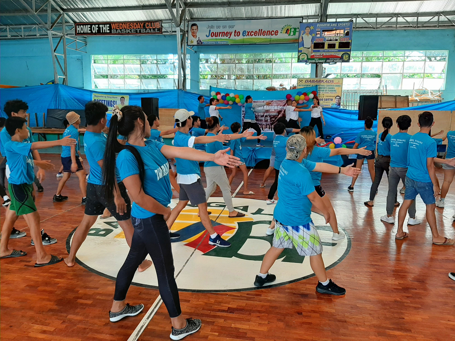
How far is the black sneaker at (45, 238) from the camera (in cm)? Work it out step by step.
Edges: (31, 240), (56, 240)
Actual size parallel to the image plane ≈ 30.2 cm
Apparent size = 56 − 31 = 25 px
Focal length ≈ 340 px
Distance = focal length × actual size / apparent size = 340 × 30.2 / 25 = 410.7 cm
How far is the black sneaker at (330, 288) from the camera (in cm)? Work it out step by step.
Edges: (316, 286), (345, 290)
Actual size parallel to the image plane ≈ 25.6 cm
Apparent size = √((345 − 316)² + (290 − 286)²) = 29 px
Distance = focal length × actual size / apparent size = 340 × 25.6 / 29 = 300.1 cm
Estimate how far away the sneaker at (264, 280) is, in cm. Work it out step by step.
Edges: (254, 281), (275, 278)
Actual size parallel to the image plane ≈ 19.6 cm
Apparent size = √((275 − 254)² + (281 − 278)²) = 21 px
Distance = focal length × actual size / apparent size = 340 × 19.6 / 21 = 317.3 cm
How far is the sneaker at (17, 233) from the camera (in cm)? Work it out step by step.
Edges: (10, 233), (26, 233)
Actual size parallel to the image plane ≈ 19.1 cm
Apparent size = 26 − 10 = 16 px
Distance = focal length × actual size / apparent size = 340 × 19.1 / 16 = 405.9 cm
